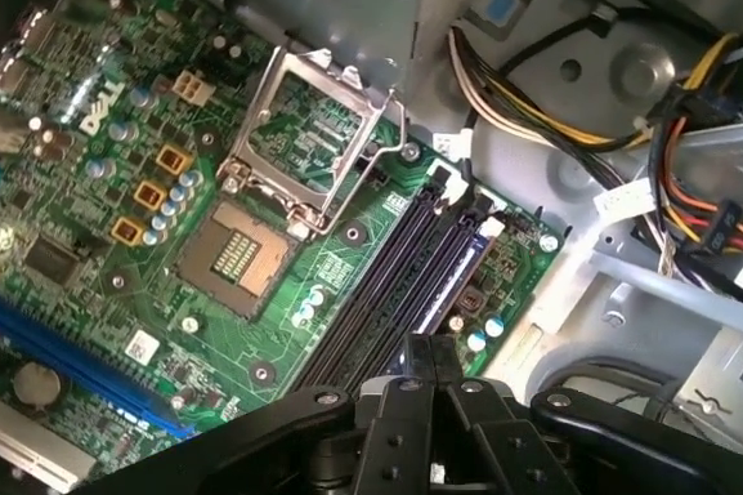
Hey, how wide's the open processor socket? 4.1 cm
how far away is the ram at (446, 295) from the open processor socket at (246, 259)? 8.8 cm
